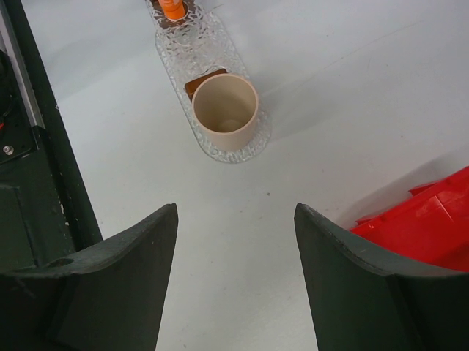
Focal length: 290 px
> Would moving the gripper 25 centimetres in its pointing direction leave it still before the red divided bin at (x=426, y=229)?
No
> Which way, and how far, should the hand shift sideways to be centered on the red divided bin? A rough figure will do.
26 centimetres to the right
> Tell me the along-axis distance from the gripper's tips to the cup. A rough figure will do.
24 centimetres
